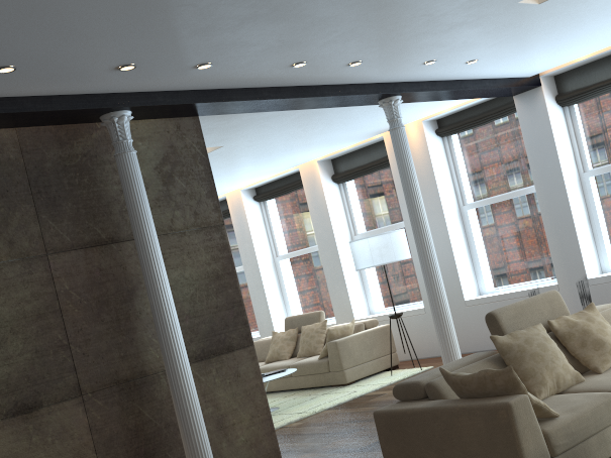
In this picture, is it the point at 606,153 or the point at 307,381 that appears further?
the point at 307,381

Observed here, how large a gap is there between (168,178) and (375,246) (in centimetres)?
403

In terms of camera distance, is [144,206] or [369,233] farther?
[369,233]

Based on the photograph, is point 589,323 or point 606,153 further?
point 606,153

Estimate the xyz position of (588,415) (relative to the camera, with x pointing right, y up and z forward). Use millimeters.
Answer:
(1555, -1024, 4800)

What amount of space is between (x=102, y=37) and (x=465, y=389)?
9.14ft

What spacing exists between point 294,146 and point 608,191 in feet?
12.2

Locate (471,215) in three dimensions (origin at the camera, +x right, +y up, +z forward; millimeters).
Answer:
(2109, 173, 11327)

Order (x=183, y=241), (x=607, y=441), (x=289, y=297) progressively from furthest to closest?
(x=289, y=297) > (x=183, y=241) > (x=607, y=441)

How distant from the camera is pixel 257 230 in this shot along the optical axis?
46.7ft

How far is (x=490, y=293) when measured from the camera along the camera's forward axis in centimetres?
1126

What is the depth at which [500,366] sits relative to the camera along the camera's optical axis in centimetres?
537

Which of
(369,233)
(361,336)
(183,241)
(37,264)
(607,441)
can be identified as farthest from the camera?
(369,233)

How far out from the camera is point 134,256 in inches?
265

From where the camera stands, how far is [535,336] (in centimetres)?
549

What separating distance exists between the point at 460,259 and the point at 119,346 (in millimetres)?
5806

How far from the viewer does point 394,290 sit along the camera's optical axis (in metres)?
12.5

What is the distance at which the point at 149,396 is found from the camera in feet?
21.5

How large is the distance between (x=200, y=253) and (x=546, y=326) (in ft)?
9.05

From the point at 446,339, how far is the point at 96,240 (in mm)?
3493

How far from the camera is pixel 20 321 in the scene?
607cm

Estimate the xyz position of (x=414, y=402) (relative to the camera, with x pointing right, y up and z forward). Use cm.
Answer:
(63, -101, 513)

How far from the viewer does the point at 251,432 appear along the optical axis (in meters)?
7.07
